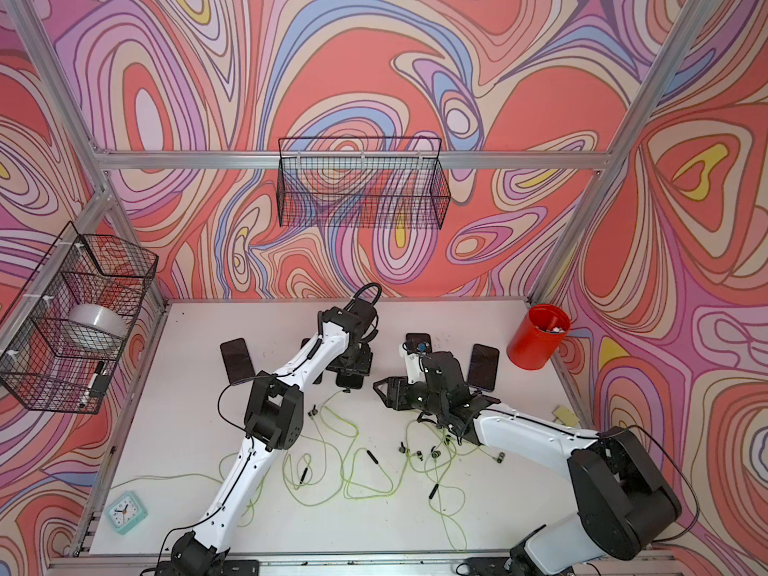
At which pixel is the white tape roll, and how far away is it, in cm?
(88, 322), 74.3 cm
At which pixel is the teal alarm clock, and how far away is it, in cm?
(126, 511), 81.5 cm
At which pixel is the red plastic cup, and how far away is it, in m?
(543, 327), 1.029 m
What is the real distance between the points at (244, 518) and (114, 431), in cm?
43.4
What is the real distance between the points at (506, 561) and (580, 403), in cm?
50.6
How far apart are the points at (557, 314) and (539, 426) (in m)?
0.574
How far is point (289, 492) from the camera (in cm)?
85.9
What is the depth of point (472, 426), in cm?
64.4
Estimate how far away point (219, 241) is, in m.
1.109
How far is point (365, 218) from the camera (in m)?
1.063
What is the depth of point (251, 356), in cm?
109.3
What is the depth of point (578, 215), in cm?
102.1
